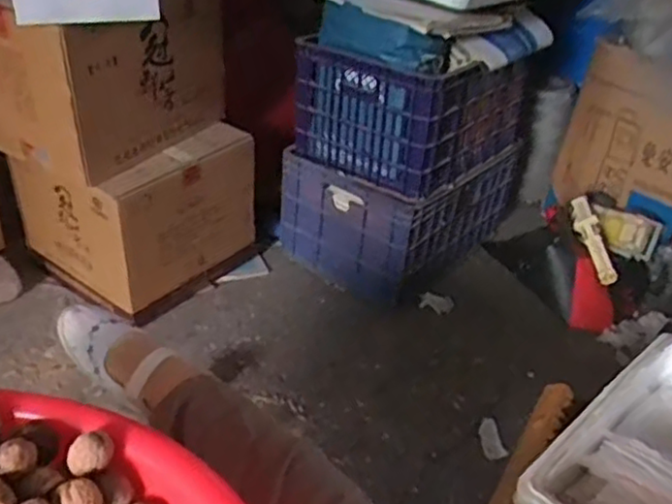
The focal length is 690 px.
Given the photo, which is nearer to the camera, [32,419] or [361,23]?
[32,419]

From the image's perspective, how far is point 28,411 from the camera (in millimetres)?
562

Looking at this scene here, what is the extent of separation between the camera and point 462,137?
149.7 cm

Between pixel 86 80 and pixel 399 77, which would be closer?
pixel 86 80

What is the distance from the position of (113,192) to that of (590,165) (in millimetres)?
1306

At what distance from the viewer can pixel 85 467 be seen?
0.519m

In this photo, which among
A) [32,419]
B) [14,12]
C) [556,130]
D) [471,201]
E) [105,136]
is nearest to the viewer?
[32,419]

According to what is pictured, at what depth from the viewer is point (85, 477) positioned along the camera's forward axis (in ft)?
1.700

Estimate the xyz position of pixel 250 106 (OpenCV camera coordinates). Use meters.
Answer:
(-0.212, -0.362, 1.707)

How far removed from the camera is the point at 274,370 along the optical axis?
135.5 cm

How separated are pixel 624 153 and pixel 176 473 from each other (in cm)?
169.4

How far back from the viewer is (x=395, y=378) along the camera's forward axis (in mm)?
1287

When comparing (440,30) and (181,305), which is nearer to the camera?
(440,30)

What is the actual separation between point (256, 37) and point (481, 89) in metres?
0.558

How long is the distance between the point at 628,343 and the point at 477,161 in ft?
1.728

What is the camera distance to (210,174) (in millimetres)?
1426

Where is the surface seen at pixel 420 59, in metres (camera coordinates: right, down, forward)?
(0.164, -0.375, 1.339)

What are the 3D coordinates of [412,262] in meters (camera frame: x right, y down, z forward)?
(0.169, 0.022, 1.519)

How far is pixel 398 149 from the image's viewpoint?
4.664 ft

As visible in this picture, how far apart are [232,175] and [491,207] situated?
0.691 meters

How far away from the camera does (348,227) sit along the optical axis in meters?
1.564

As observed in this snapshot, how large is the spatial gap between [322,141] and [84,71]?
54.5cm

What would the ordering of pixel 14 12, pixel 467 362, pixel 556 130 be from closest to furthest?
pixel 14 12 → pixel 467 362 → pixel 556 130
